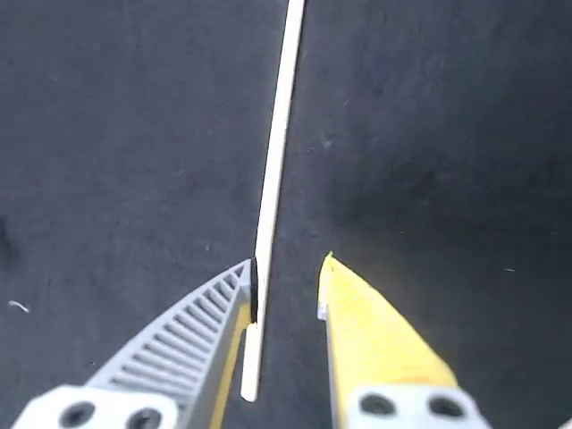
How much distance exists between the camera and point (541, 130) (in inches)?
5.78

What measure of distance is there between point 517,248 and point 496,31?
79mm

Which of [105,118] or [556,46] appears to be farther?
[105,118]

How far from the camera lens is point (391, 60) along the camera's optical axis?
6.02 inches

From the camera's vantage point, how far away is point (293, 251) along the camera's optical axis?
0.551ft

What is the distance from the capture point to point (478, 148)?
151mm

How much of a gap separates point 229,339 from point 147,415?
3.4cm

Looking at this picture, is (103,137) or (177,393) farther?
(103,137)

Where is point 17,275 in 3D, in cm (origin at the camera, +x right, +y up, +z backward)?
(-12.3, -3.2, -19.4)

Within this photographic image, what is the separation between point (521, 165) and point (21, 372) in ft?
0.794

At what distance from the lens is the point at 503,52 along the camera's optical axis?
14.6 cm

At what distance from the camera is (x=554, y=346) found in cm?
15.4

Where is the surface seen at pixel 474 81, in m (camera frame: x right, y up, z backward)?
(0.072, 0.046, -0.149)

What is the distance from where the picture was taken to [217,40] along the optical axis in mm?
164

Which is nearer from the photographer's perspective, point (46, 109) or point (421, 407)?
point (421, 407)

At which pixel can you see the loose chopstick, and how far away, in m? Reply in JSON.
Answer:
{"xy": [274, 179], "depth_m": 0.166}

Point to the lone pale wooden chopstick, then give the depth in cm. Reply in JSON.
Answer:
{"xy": [274, 143], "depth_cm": 16.4}

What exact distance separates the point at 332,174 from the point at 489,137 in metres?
0.059

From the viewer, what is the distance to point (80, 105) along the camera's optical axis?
0.178 meters
